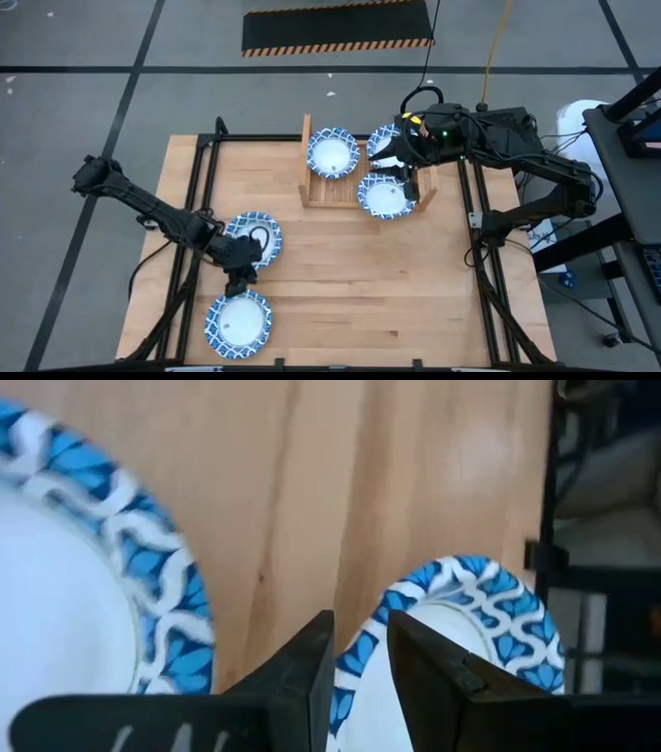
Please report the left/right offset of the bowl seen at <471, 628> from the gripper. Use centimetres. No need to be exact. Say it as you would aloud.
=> right by nine centimetres
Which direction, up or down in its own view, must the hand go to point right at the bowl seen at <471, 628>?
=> down
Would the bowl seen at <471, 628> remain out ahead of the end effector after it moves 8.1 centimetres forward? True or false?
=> true
